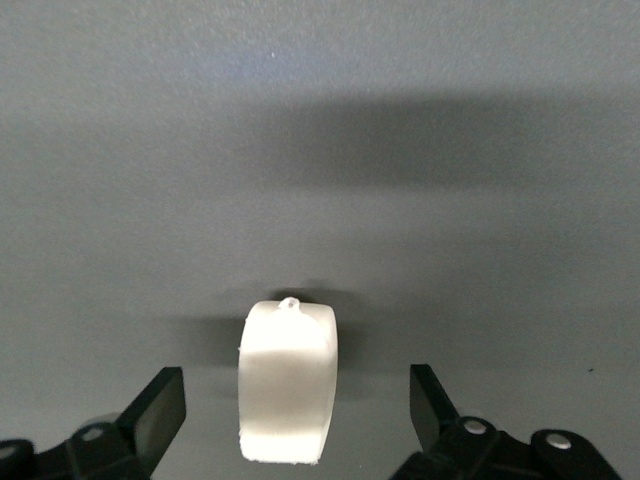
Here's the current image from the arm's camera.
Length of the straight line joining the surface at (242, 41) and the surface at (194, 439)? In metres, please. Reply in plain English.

0.197 metres

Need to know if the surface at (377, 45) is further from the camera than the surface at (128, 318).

No.

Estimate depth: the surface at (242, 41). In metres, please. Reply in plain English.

I'd say 0.127 metres.

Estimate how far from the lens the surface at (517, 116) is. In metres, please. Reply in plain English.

0.132 metres.

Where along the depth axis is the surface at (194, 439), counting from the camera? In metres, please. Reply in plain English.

It's roughly 0.209 metres from the lens.

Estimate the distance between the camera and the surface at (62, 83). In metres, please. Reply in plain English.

Maybe 0.136 metres.

